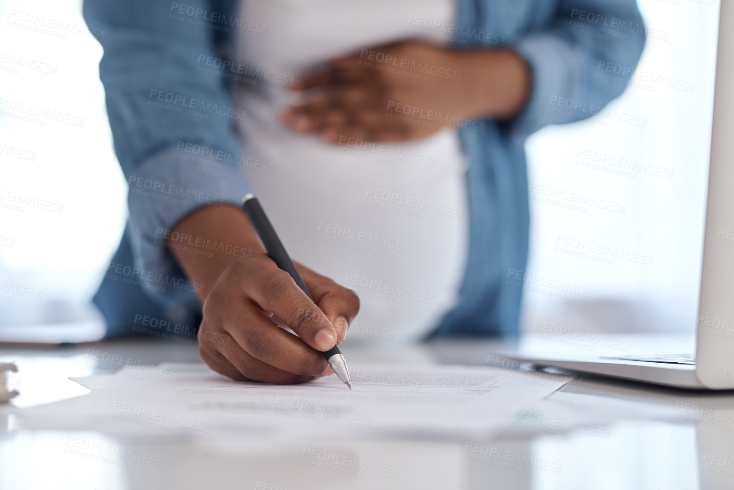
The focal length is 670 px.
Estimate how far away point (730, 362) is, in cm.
33.3
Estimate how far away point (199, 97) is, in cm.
56.6
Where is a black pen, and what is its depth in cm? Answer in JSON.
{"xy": [289, 269], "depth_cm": 38.5}
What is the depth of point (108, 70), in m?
0.557
